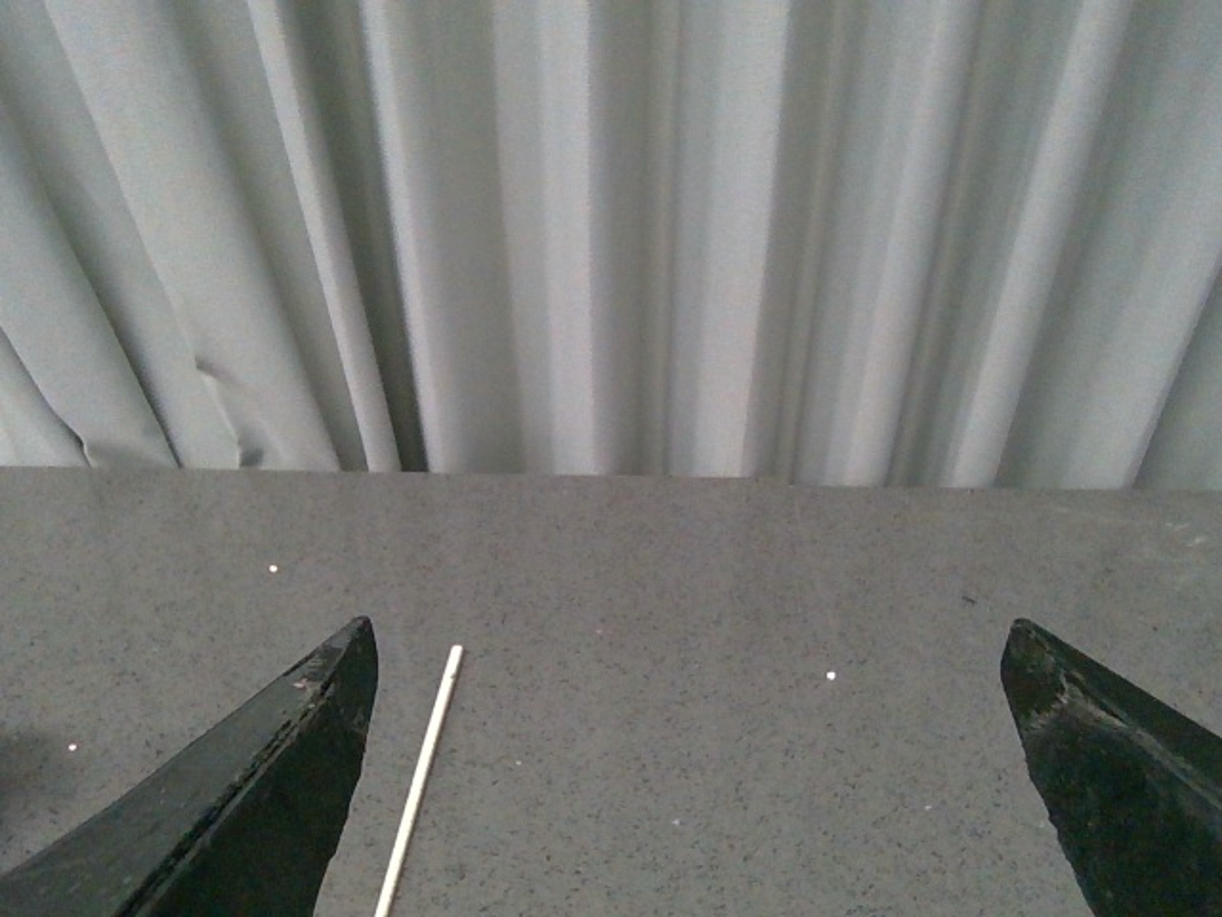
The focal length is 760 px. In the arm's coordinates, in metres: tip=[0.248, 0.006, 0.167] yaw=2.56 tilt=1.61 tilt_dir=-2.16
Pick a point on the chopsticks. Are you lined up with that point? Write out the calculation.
Chopsticks: pixel (422, 774)
Going straight down, the gripper lands: below the picture
Error right in the picture ≈ -0.118 m
Error up in the picture ≈ 0.209 m
Picture right, in the arm's axes = (cos(yaw), sin(yaw)) = (cos(2.56), sin(2.56)) = (-0.836, 0.549)
Picture up, in the arm's axes = (-sin(yaw), cos(yaw)) = (-0.549, -0.836)
Move = error right · picture right + error up · picture up = -0.118 · (-0.836, 0.549) + 0.209 · (-0.549, -0.836) = (-0.016, -0.240) m
Goal = tip + move = (0.248, 0.006) + (-0.016, -0.240) = (0.232, -0.234) m
Length of the move = √((-0.016)² + (-0.240)²) = 0.241 m
Lined up (within 0.02 m)? 0.241 ≥ 0.02, so no
